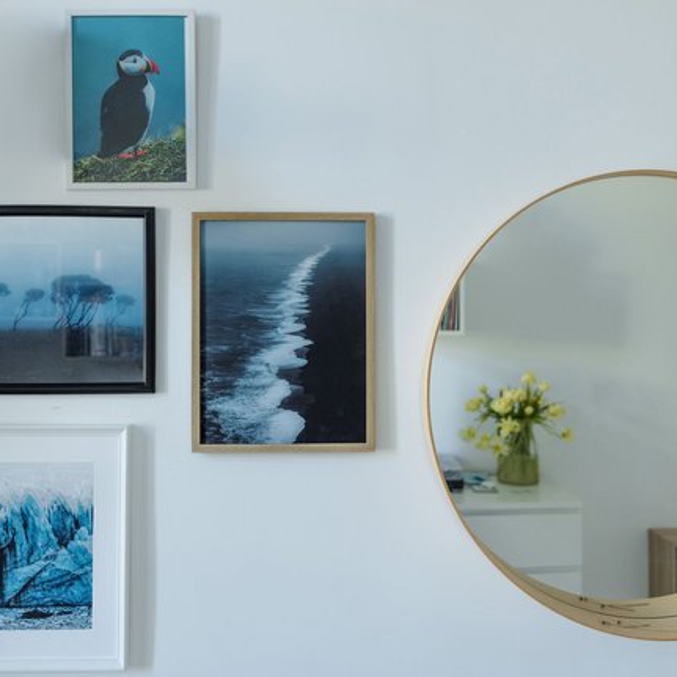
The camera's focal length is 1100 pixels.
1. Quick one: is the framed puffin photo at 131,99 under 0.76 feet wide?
yes
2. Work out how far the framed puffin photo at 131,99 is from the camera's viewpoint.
about 4.7 feet
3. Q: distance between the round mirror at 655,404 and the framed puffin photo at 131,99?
about 2.6 feet
